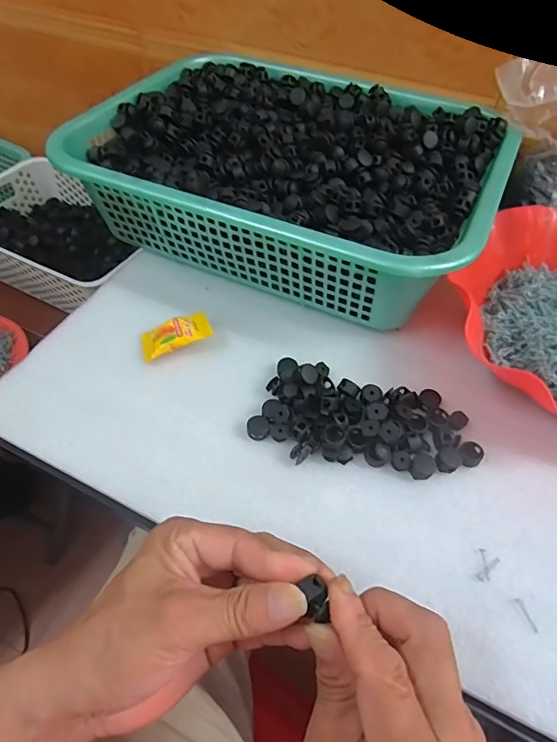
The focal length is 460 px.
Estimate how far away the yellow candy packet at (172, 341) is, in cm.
39.5
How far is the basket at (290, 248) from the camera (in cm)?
46.7
